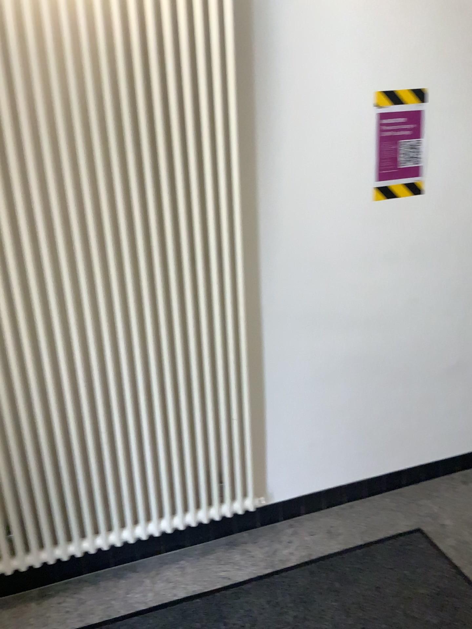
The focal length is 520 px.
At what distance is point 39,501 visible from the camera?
1771 millimetres

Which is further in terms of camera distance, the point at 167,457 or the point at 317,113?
the point at 167,457

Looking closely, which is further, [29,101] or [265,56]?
[265,56]

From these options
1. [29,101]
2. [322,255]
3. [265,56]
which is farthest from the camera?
[322,255]

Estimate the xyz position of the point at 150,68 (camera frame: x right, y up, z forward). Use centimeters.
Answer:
(-24, 68, 149)

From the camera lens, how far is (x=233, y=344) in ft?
5.96

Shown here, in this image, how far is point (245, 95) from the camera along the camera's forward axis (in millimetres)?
1654

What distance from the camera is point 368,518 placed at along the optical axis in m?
2.13

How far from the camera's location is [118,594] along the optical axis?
184cm

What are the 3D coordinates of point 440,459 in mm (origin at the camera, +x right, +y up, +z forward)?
(915, -678, 2334)

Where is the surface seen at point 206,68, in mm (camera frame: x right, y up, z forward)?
(-84, 704, 1542)

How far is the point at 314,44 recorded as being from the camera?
5.51 feet

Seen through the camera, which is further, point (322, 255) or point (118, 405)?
point (322, 255)

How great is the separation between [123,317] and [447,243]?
1.27 meters

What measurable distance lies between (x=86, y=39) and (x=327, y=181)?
876mm

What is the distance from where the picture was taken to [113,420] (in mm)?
1782

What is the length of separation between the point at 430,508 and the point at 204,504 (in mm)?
952

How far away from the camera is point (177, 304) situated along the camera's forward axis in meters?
1.72

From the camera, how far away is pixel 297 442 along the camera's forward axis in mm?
2088

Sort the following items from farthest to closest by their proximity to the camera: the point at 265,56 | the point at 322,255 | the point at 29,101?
the point at 322,255
the point at 265,56
the point at 29,101

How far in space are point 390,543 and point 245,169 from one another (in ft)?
4.89

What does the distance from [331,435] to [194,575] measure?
74 centimetres

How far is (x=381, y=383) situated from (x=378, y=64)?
1193mm
